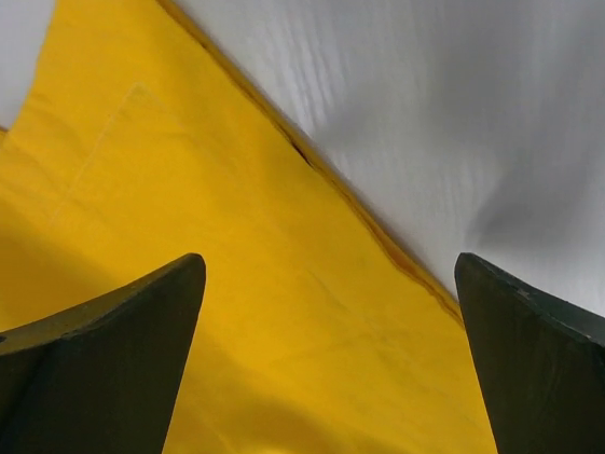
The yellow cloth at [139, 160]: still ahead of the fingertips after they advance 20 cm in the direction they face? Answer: no
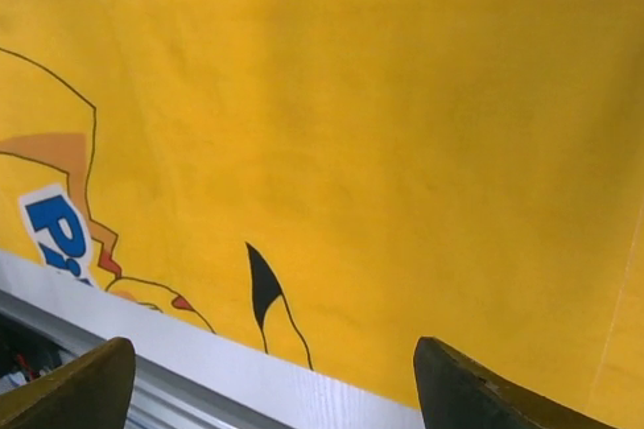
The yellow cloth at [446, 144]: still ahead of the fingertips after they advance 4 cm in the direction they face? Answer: yes
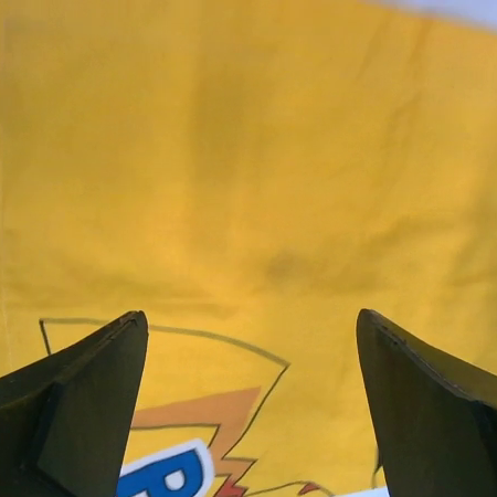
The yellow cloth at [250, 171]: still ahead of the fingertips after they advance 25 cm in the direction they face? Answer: no
